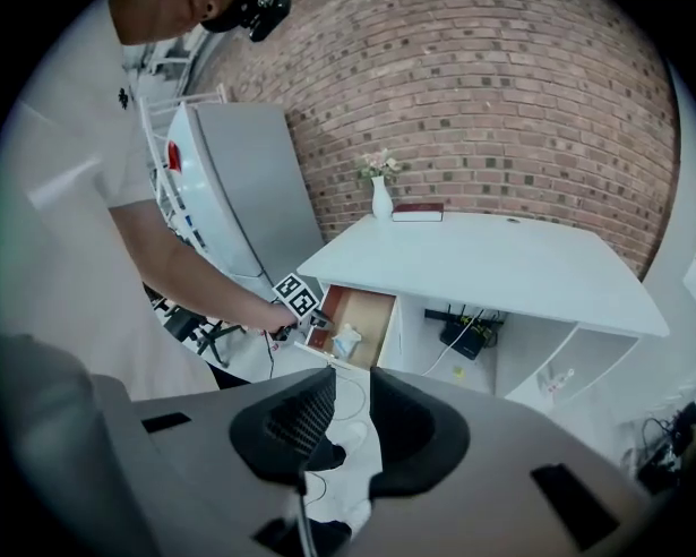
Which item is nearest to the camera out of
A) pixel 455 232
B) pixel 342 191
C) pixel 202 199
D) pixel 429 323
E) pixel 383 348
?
pixel 383 348

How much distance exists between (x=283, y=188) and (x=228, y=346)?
5.266ft

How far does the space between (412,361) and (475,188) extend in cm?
102.2

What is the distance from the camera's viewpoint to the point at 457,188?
0.707 m

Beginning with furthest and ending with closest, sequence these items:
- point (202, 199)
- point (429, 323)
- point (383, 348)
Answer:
point (429, 323), point (202, 199), point (383, 348)

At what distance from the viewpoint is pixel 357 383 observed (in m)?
0.989

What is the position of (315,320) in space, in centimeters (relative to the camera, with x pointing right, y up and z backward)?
(-9.1, -11.7, -46.1)

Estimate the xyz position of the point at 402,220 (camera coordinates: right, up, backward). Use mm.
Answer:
(261, 281, -782)

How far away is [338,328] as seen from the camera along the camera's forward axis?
733 mm

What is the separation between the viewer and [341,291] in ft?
2.614

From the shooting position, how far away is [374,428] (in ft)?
2.456

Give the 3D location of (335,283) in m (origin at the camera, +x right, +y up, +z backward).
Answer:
(-0.040, -0.016, -0.549)

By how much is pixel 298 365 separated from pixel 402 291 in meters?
1.113

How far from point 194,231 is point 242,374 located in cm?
117.5

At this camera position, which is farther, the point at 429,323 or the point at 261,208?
the point at 429,323

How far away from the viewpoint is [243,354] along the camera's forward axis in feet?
4.482

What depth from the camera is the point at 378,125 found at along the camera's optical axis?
691 millimetres

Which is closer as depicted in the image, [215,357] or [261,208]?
[261,208]

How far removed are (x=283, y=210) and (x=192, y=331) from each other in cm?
131.7

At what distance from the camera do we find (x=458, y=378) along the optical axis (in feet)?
2.716

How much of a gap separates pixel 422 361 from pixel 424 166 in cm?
112.9

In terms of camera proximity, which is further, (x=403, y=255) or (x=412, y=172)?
(x=412, y=172)

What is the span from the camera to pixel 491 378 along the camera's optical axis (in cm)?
74.8
